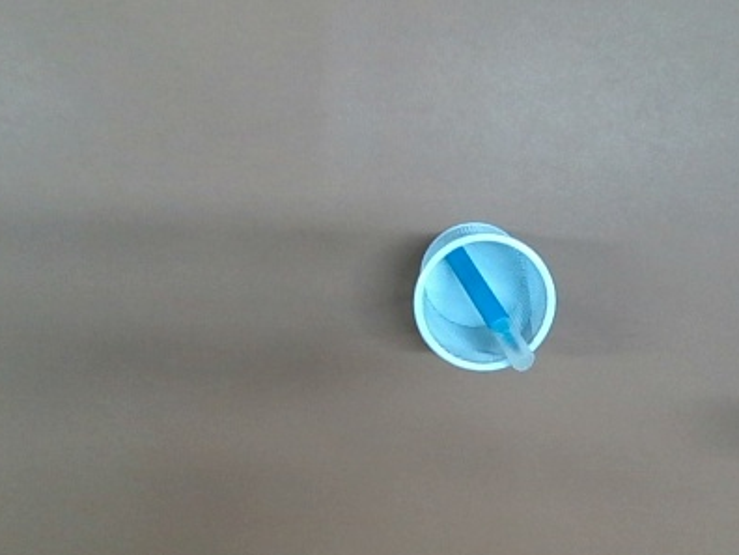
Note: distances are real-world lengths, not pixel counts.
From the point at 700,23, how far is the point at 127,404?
52.3 centimetres

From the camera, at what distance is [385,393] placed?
0.57 m

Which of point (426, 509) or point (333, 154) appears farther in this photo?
point (426, 509)

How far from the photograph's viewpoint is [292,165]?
0.55 m

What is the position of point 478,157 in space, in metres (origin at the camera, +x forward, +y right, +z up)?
(0.536, 0.081, 0.088)

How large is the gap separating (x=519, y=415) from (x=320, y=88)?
0.29 metres

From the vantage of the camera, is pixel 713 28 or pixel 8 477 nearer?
pixel 713 28

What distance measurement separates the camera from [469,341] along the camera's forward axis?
51.0 centimetres

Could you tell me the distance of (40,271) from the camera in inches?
22.87

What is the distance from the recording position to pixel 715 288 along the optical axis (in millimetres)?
534

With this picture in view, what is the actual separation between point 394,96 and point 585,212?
0.17 metres

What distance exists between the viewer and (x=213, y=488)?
23.56 inches

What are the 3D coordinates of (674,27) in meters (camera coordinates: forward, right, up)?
(0.508, 0.218, 0.179)

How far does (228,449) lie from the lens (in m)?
0.59

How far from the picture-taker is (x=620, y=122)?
522 mm

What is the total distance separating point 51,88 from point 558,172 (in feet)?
1.25
